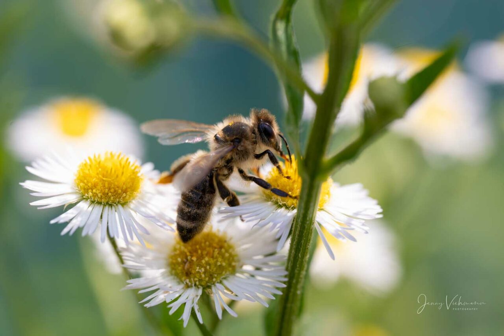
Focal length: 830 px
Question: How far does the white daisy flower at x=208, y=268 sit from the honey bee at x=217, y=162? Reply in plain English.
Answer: roughly 1.1 cm

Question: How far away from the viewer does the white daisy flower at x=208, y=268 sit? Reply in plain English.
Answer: Looks like 6.6 cm.

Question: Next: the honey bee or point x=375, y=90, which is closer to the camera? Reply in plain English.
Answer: point x=375, y=90

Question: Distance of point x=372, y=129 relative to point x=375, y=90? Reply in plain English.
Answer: Looks like 0.3 cm.

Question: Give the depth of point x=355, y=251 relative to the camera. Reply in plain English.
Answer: I'd say 9.7 cm.

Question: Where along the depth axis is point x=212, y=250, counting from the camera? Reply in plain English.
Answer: Approximately 6.8 cm.

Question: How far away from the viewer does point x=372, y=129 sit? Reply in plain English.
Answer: The depth is 5.2 cm.

